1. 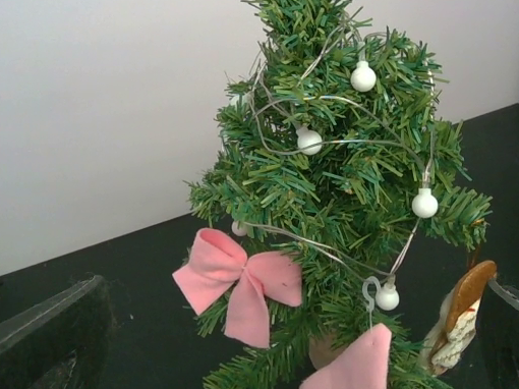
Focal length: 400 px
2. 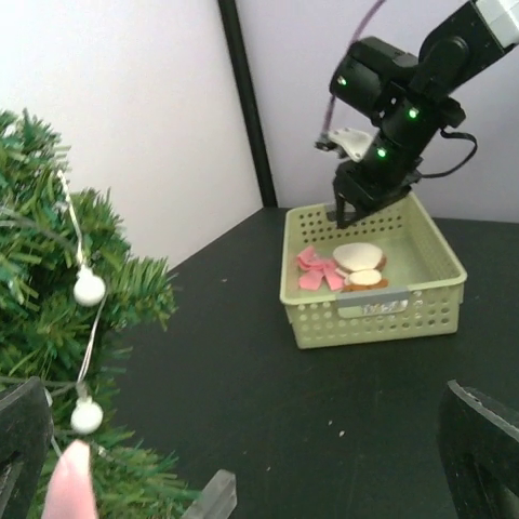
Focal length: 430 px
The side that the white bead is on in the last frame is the left.
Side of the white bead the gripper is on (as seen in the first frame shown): left
